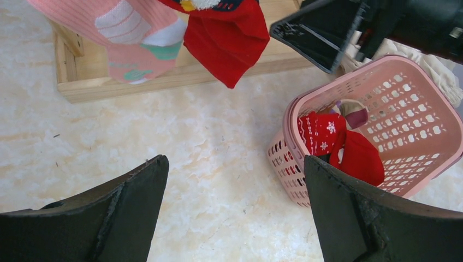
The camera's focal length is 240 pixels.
- If only the right half of the picture were kept, would the pink sock located at (131, 38) be cropped out?
1) no
2) yes
- 2) yes
- From the camera's view, which side of the pink sock located at (131, 38) should I push, right or left, to slide it away from the red sock located at (229, 38)?
1) right
2) left
- 1) right
